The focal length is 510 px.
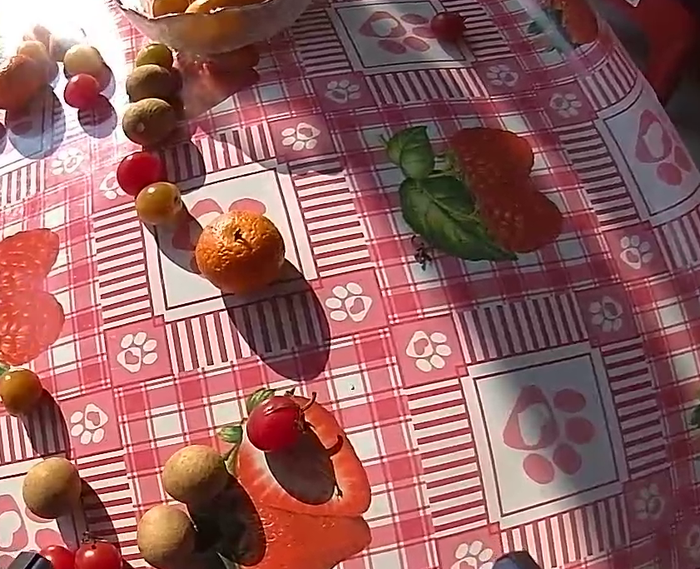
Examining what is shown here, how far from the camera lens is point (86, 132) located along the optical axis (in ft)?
0.848

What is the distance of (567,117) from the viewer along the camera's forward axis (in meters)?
0.267

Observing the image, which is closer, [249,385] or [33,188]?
[249,385]

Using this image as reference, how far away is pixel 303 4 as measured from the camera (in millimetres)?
261

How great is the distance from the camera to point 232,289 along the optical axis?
20.8 centimetres

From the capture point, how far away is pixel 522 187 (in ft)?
0.836

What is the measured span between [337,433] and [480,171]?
5.91 inches

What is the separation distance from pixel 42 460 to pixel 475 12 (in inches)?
14.29

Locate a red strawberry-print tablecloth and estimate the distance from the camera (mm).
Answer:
(451,359), 221 mm

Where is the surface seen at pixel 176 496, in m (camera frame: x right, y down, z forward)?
(-0.067, 0.081, 0.178)

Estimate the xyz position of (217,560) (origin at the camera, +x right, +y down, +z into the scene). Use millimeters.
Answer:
(-54, 113, 185)

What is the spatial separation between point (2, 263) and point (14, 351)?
5.2 centimetres

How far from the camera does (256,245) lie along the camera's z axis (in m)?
0.204

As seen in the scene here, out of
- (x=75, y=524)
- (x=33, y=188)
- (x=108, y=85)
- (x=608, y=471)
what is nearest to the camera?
(x=75, y=524)

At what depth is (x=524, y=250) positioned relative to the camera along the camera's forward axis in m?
0.242

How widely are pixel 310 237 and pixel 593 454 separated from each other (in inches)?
6.47

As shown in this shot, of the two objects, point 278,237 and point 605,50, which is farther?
point 605,50

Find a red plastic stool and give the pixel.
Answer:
(662, 0)

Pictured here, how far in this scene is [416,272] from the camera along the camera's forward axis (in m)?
0.234
